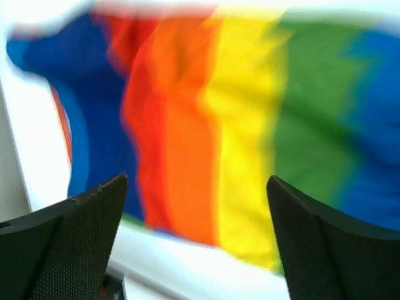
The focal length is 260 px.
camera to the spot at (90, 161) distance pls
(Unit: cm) 43.0 cm
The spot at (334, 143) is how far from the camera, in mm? 204 mm
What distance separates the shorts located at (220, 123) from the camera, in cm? 26.1 cm
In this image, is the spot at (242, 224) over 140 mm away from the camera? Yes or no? yes
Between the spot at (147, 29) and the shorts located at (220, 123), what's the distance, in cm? 12.1 cm
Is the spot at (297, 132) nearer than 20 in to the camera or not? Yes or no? yes
